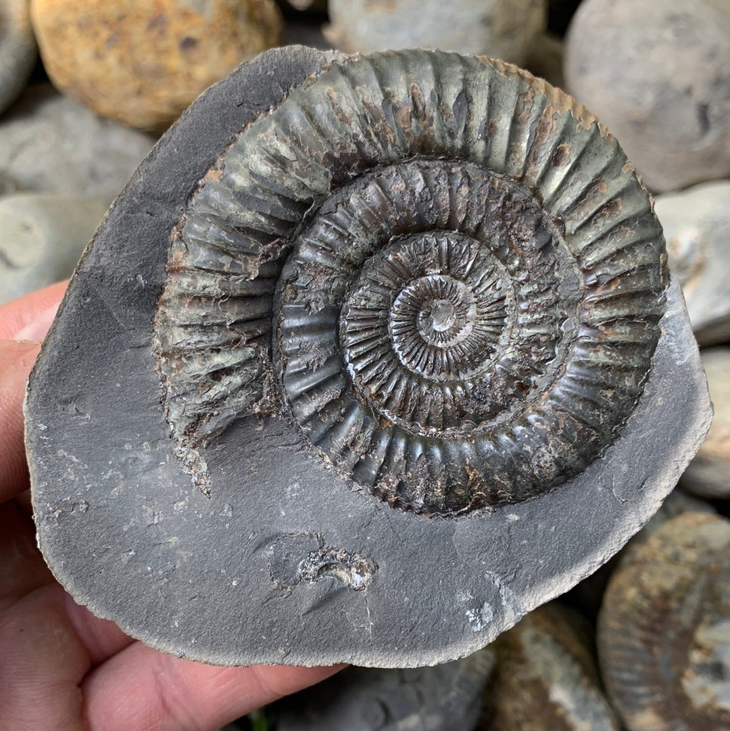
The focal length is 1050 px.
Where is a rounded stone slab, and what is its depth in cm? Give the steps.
Pixel: (267, 462)
Edge pixels: (36, 503), (676, 293)
Size in pixels = sqrt((676 - 36)^2 + (503 - 293)^2) = 674 px
True size: about 9.9 cm
Depth = focal length * true size / size in pixels = 1050 * 9.9 / 674 = 15.4 cm
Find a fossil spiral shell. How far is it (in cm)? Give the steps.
Pixel: (417, 285)
Edge pixels: (165, 288), (662, 277)
Size in pixels = sqrt((662 - 165)^2 + (288 - 277)^2) = 497 px
True size: about 7.0 cm
Depth = focal length * true size / size in pixels = 1050 * 7.0 / 497 = 14.8 cm
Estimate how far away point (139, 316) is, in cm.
15.3
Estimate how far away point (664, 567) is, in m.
0.207
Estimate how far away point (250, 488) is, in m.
0.156
